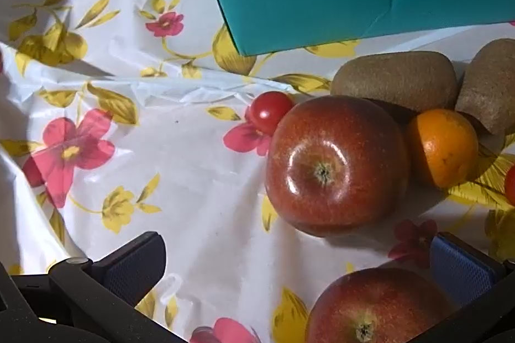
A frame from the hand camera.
<question>If I'm facing the camera, should I look to my left or right of the small orange at (440, 138) to find the larger red apple at (336, 173)?
A. left
B. right</question>
<answer>B. right</answer>
<question>If the small orange at (440, 138) and the larger red apple at (336, 173) were packed into a tray keeping their left-to-right order from the photo, which end would the larger red apple at (336, 173) go in, right or left?
A. left
B. right</question>
<answer>A. left</answer>
<question>For the quickest grab of the flowered cloth at (53, 88), should the gripper parked at the left or right edge of the picture be used?
A. left
B. right</question>
<answer>A. left</answer>
<question>Could the gripper sweep through the whole left half of the photo and hit the part of the flowered cloth at (53, 88)?
A. yes
B. no</question>
<answer>A. yes</answer>
<question>Viewed in portrait after an anticlockwise quarter-turn, does the large red apple at (382, 307) lie toward the top or bottom?
A. bottom
B. top</question>
<answer>B. top</answer>
